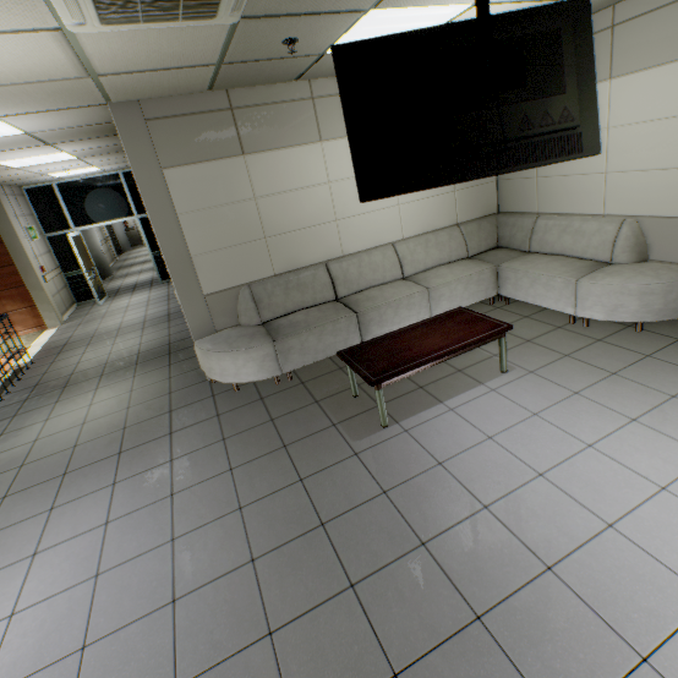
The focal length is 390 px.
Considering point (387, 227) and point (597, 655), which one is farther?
point (387, 227)

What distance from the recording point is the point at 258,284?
5.01m

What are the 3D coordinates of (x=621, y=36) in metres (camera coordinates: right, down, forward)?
(2.98, -3.21, 3.90)

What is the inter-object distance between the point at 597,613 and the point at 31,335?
11479 millimetres

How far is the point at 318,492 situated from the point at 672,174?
15.6 ft

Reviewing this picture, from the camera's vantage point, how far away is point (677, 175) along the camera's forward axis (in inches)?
153

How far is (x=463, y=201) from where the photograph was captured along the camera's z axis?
5.94 m

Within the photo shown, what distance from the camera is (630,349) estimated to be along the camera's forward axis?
3.96 meters

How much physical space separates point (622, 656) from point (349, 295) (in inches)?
168

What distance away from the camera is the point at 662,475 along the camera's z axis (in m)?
2.59

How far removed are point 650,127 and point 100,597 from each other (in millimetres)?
6356

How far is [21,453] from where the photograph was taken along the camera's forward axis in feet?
14.8

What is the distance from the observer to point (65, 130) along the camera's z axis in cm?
475

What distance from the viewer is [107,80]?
323 cm

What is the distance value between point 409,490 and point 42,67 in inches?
158

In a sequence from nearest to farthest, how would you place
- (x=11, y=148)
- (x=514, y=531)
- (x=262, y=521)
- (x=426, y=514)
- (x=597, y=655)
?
(x=597, y=655) → (x=514, y=531) → (x=426, y=514) → (x=262, y=521) → (x=11, y=148)

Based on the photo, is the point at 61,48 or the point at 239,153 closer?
the point at 61,48

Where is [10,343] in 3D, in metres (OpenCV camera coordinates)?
(-7.67, 0.07, 9.38)

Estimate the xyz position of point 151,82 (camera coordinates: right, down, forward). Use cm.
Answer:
(-172, -236, 352)

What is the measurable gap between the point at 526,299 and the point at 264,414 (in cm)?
368

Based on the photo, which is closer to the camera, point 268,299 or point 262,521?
point 262,521

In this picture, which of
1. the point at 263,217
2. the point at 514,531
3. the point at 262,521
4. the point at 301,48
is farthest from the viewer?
the point at 263,217

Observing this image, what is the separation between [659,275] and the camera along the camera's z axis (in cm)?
395
